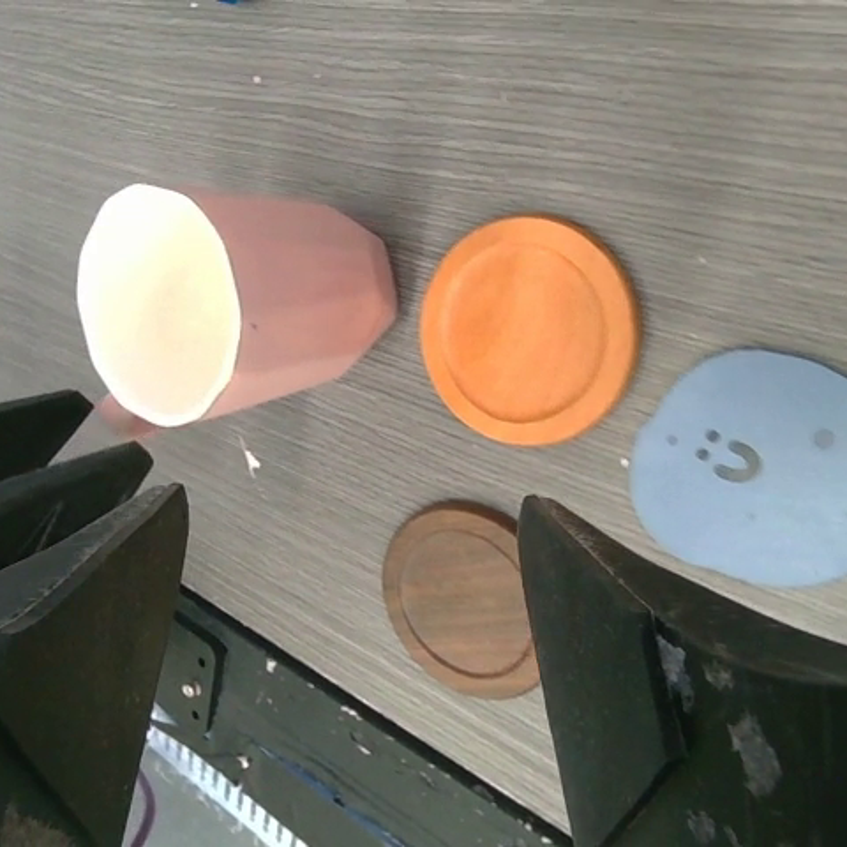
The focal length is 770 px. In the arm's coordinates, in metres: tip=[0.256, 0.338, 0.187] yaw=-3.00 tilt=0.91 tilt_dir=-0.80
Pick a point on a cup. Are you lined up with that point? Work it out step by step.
Cup: at (233, 286)
Going straight down, the gripper lands at: (630, 405)
Offset right in the image: about -0.089 m
Offset up in the image: about 0.042 m
Image right, in the arm's axes = (cos(yaw), sin(yaw)) = (cos(-3.00), sin(-3.00)) = (-0.990, -0.141)
Image up, in the arm's axes = (-sin(yaw), cos(yaw)) = (0.141, -0.990)
Move = offset right * image right + offset up * image up = -0.089 * (-0.990, -0.141) + 0.042 * (0.141, -0.990) = (0.094, -0.029) m
New position = tip + move = (0.256, 0.338) + (0.094, -0.029) = (0.350, 0.309) m
Distance to move = sqrt(0.094^2 + (-0.029)^2) = 0.098 m
Lined up (within 0.02 m)? 0.098 >= 0.02, so no
